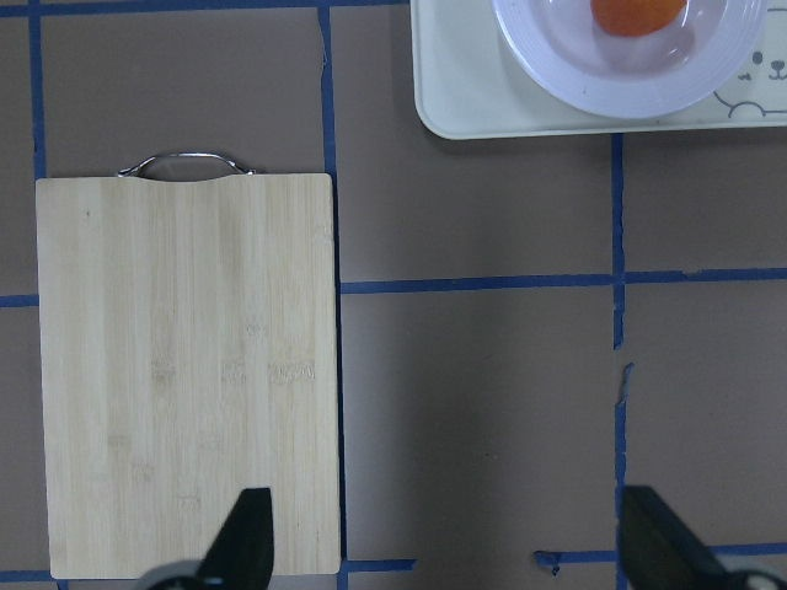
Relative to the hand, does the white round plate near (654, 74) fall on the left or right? From what I can see, right.
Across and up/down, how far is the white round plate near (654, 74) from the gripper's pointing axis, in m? It's 0.201 m to the right and 0.207 m up.
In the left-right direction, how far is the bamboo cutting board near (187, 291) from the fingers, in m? About 0.187 m to the left, I think.
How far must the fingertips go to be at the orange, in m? About 0.432 m straight-line.
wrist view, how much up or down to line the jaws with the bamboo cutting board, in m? Go 0.027 m up.
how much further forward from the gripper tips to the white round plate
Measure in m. Still 0.344 m.
